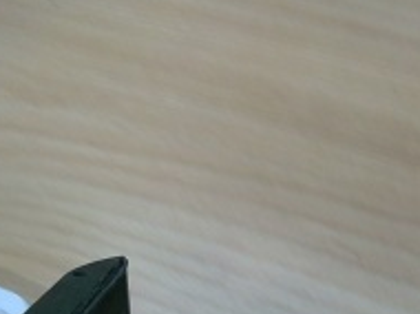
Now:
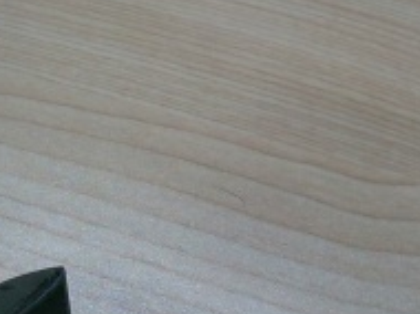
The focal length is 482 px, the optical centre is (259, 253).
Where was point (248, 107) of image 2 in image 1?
[358, 171]
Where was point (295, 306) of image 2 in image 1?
out of view
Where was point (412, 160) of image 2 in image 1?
out of view
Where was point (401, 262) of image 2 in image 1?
out of view
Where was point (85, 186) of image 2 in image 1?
[225, 240]
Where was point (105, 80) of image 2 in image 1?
[235, 146]
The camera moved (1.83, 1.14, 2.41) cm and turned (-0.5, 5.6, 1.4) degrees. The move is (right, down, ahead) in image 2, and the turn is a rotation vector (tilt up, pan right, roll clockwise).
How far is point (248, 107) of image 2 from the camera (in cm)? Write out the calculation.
In image 1: (358, 171)
Lens distortion: small
Without the rotation = (358, 171) rotated by (0.5, -5.6, -1.4) degrees = (308, 166)
Shift in x = 308 - 248 = 60 px
Pixels from centre = 308 - 259 = 49 px
Depth = (focal length * move right - pixels from centre * move ahead) / shift = (482 * 1.83 - 49 * 2.41) / 60 = (882.06 - 118.09) / 60 = 763.97 / 60 = 12.7 cm
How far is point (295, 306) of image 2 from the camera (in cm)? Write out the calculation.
In image 1: out of view, so can't triangulate
Depth ~ 10.2 cm
